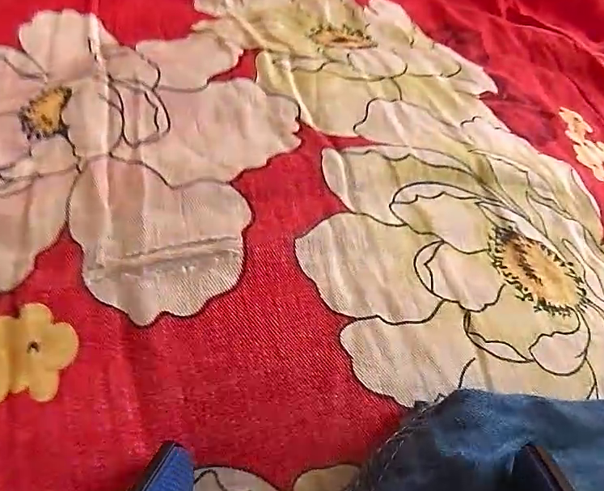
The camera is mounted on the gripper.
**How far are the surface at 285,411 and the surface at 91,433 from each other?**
5.0 cm.

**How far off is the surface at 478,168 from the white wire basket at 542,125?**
Not found.

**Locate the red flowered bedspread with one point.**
270,336

